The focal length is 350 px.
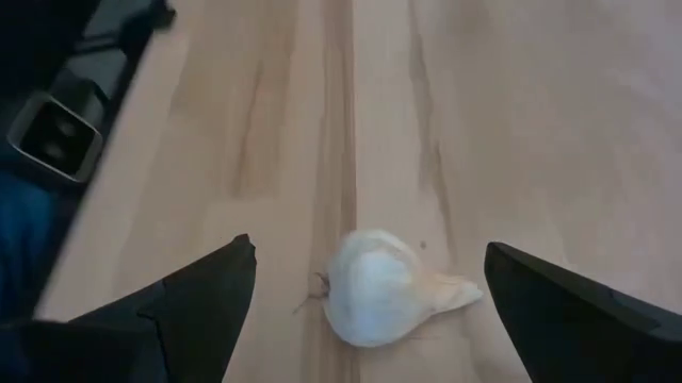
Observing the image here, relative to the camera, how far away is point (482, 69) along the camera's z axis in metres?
0.21

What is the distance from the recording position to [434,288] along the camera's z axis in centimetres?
15.0

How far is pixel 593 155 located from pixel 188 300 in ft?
0.64

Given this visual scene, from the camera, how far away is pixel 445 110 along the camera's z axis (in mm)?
206

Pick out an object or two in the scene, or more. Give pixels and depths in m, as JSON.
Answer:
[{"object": "whitish garlic bulb", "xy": [379, 287], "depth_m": 0.132}]

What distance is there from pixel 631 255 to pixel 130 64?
14.70 inches

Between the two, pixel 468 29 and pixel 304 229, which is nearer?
pixel 304 229

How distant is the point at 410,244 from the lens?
0.17 m

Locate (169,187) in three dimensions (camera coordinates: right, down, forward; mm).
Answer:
(-111, -4, 221)

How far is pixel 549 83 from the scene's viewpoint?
0.20m

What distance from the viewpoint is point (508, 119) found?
0.636 ft

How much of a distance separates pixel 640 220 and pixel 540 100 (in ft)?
0.26

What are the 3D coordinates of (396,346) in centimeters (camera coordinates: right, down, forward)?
(2.3, 6.7, 15.1)

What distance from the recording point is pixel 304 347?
0.16 m

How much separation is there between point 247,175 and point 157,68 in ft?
0.51

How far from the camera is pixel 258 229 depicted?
7.60 inches

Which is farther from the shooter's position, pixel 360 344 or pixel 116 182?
pixel 116 182

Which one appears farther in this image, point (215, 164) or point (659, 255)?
point (215, 164)
